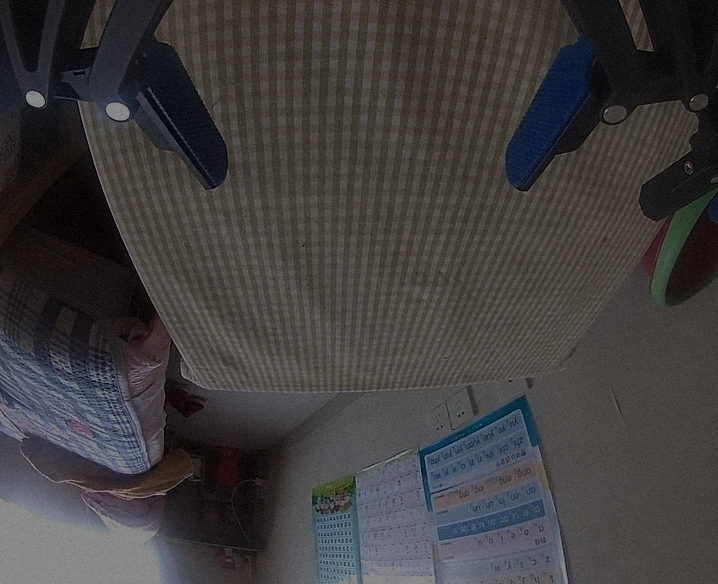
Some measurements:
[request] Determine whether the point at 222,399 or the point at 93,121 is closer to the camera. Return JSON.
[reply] {"estimate": "point at 93,121"}
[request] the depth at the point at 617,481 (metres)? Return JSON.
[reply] {"estimate_m": 0.431}
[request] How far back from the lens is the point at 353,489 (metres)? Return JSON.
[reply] {"estimate_m": 1.172}
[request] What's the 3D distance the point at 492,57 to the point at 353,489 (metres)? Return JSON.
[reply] {"estimate_m": 1.354}
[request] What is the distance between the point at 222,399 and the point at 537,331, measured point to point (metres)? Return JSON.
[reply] {"estimate_m": 1.508}
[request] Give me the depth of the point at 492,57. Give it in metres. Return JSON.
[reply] {"estimate_m": 0.166}
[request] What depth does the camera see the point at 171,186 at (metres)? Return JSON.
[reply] {"estimate_m": 0.219}
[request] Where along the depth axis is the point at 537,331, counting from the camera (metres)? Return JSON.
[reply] {"estimate_m": 0.396}
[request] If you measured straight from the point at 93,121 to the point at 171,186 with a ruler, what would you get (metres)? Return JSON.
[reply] {"estimate_m": 0.083}
